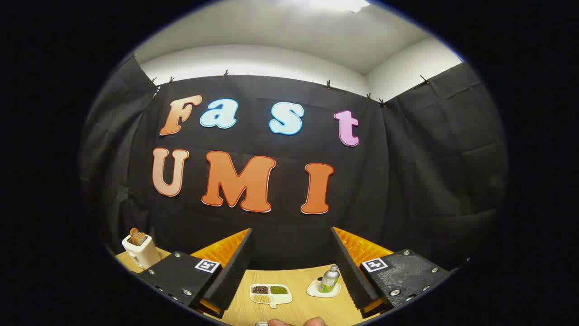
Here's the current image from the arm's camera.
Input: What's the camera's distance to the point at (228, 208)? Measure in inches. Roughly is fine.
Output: 26
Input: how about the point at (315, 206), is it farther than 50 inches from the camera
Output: No
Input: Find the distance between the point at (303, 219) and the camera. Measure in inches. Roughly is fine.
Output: 29
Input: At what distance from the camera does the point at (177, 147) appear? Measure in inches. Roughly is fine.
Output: 25
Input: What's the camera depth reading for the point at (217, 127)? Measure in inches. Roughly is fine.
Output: 27
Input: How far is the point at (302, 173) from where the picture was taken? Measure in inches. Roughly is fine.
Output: 30
